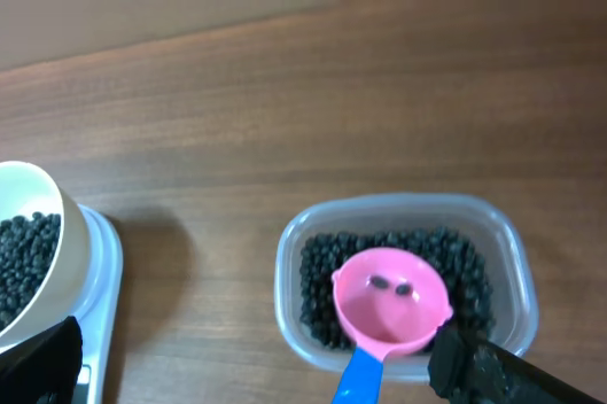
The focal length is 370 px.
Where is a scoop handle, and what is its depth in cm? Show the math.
Position in the image: (359, 388)
Opposite edges: (341, 378), (379, 393)
Apparent size = sqrt((379 - 341)^2 + (393 - 378)^2) = 41 px
Physical size ≈ 2.3 cm
Distance from the camera = focal length * physical size / apparent size = 370 * 2.3 / 41 = 20.8 cm
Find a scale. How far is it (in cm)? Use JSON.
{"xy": [94, 309], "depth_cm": 34.7}
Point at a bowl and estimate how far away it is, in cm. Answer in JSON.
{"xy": [9, 189], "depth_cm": 35.9}
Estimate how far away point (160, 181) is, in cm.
41.6
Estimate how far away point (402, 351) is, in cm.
22.8
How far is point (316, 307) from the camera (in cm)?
27.9
